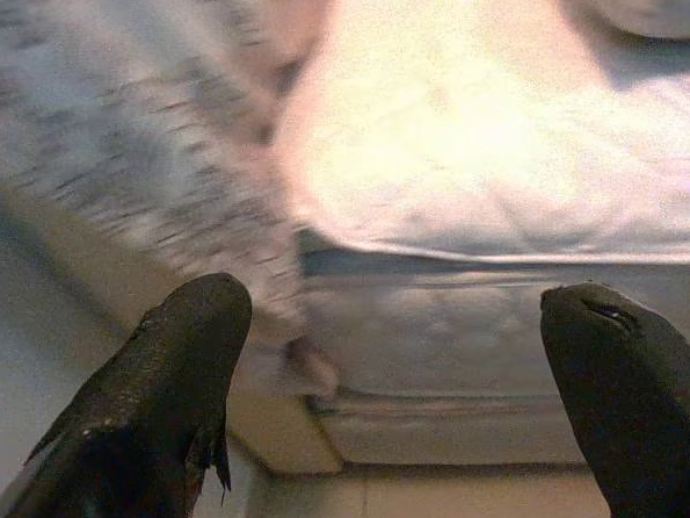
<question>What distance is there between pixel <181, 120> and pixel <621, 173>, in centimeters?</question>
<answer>Roughly 30.5 centimeters.</answer>
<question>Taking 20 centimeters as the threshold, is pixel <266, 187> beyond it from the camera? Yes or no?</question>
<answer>Yes</answer>
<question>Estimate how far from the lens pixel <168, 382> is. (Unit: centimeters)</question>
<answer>The depth is 6.6 centimeters.</answer>
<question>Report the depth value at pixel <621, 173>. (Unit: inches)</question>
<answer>It's roughly 13.5 inches from the lens.</answer>
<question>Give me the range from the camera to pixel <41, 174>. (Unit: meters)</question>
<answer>Pixel <41, 174> sits about 0.226 meters away.</answer>
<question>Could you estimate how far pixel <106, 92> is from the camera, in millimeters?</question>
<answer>Approximately 233 millimeters.</answer>
